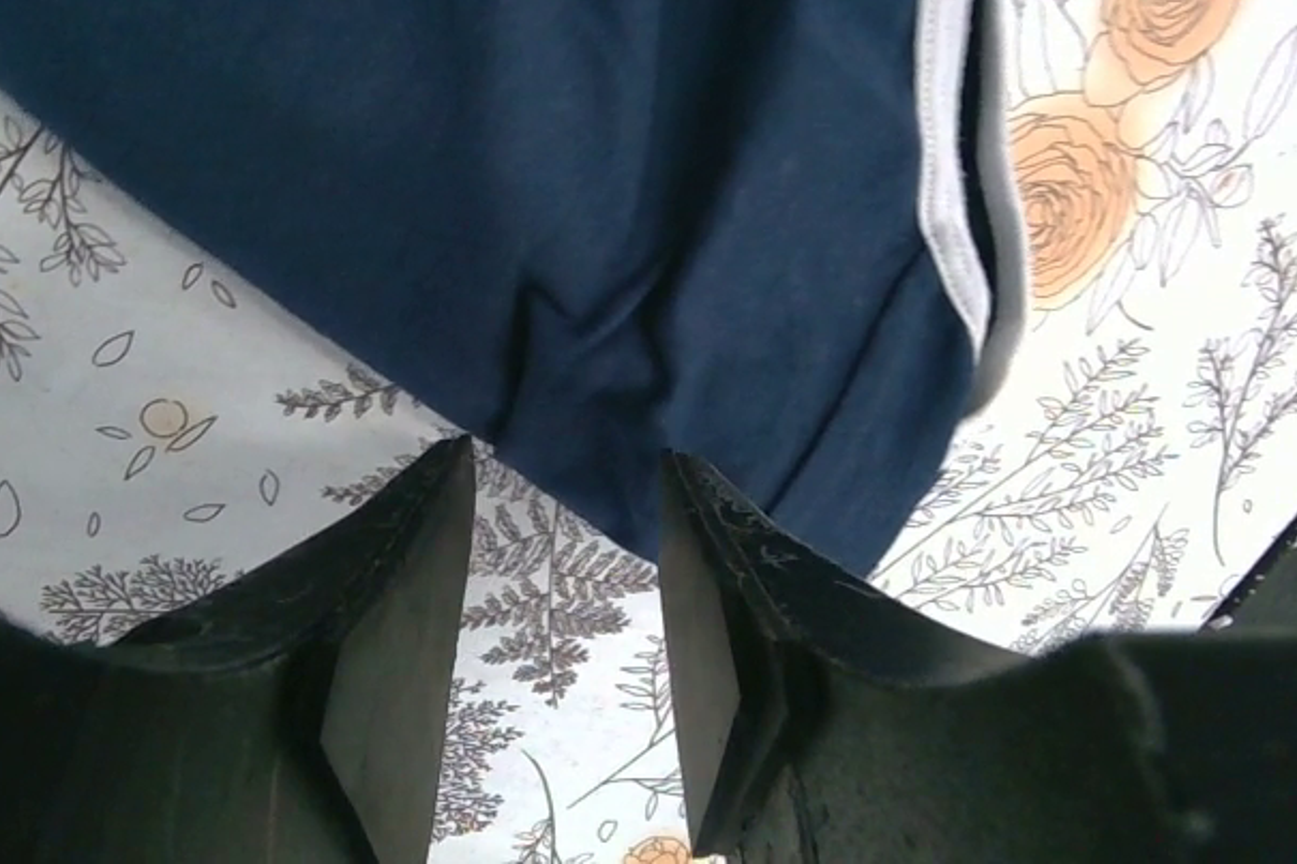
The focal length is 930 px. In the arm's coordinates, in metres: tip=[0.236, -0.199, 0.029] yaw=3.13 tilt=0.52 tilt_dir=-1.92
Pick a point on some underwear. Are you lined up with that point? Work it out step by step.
Underwear: pixel (549, 91)
Going straight down, the gripper lands at: (554, 450)
Error right in the image ≈ -0.001 m
Error up in the image ≈ 0.059 m
Image right, in the arm's axes = (cos(yaw), sin(yaw)) = (cos(3.13), sin(3.13)) = (-1.000, 0.012)
Image up, in the arm's axes = (-sin(yaw), cos(yaw)) = (-0.012, -1.000)
Move = error right · image right + error up · image up = -0.001 · (-1.000, 0.012) + 0.059 · (-0.012, -1.000) = (0.000, -0.059) m
Goal = tip + move = (0.236, -0.199) + (0.000, -0.059) = (0.236, -0.258) m
Distance to move = √(0.000² + (-0.059)²) = 0.059 m
Lined up (within 0.02 m)? 0.059 ≥ 0.02, so no
